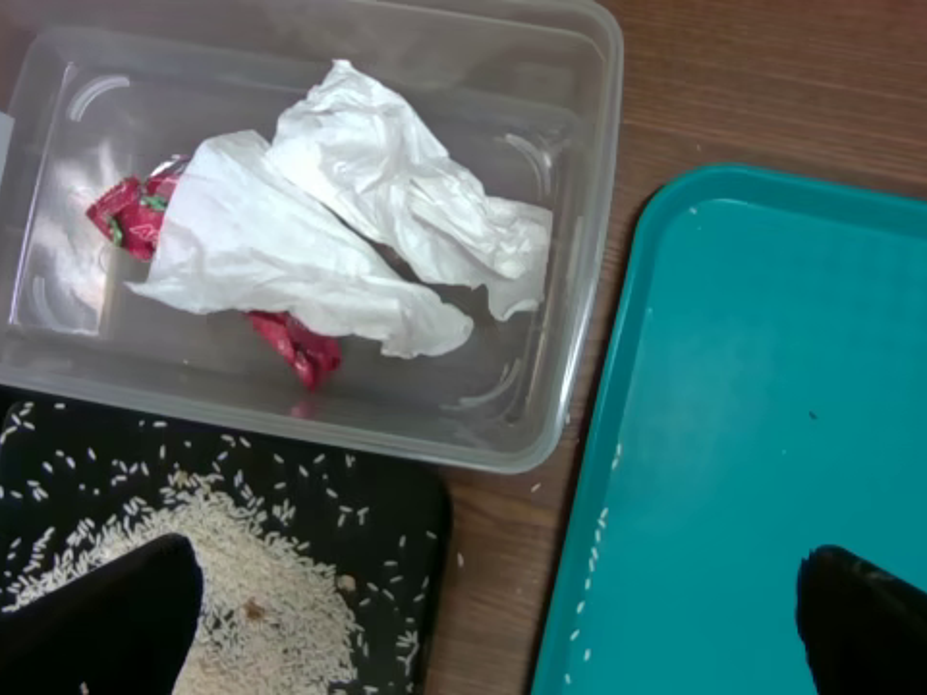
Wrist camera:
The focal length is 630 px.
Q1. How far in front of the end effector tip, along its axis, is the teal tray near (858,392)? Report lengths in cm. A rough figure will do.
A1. about 21 cm

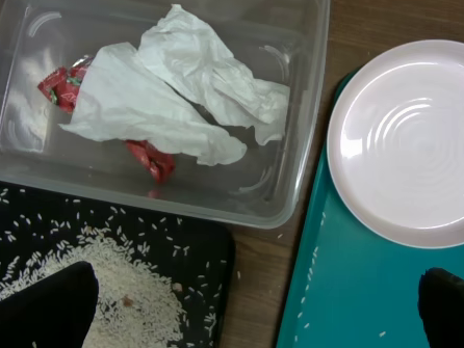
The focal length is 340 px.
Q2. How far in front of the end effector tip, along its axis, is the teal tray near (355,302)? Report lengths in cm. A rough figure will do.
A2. about 16 cm

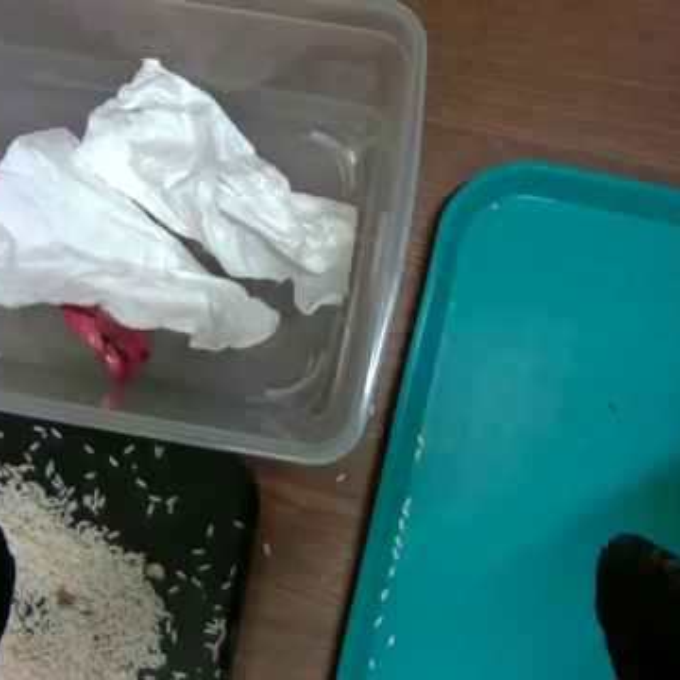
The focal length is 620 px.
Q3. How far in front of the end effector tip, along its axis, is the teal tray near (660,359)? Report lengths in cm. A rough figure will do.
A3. about 22 cm

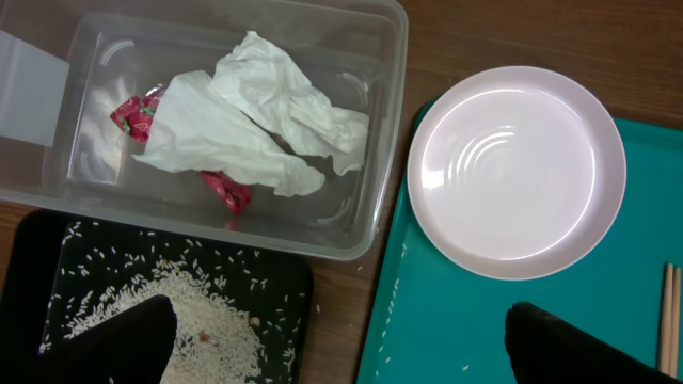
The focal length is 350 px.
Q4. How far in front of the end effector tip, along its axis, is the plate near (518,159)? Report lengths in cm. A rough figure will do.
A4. about 23 cm

